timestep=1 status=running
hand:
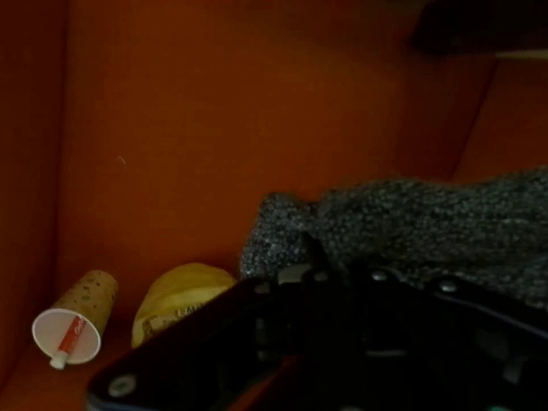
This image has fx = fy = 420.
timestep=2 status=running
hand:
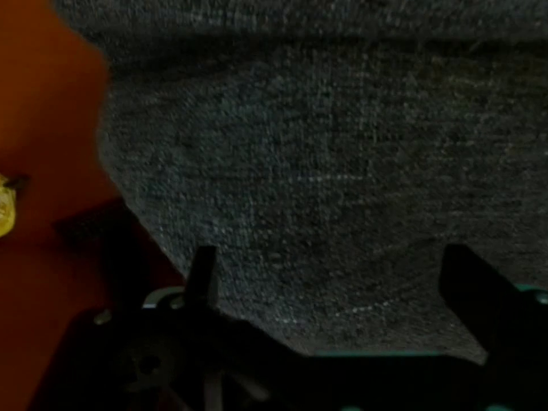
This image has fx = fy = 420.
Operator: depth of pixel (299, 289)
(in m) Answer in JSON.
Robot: {"answer_m": 0.230}
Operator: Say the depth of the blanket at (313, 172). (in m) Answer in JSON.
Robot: {"answer_m": 0.214}
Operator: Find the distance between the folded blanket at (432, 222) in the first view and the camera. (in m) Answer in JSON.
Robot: {"answer_m": 0.154}
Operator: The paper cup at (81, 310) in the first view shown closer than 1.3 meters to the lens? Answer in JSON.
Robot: {"answer": true}
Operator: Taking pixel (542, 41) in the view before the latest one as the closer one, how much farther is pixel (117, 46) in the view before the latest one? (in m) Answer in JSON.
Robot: {"answer_m": 0.153}
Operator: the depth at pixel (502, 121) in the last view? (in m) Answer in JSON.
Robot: {"answer_m": 0.243}
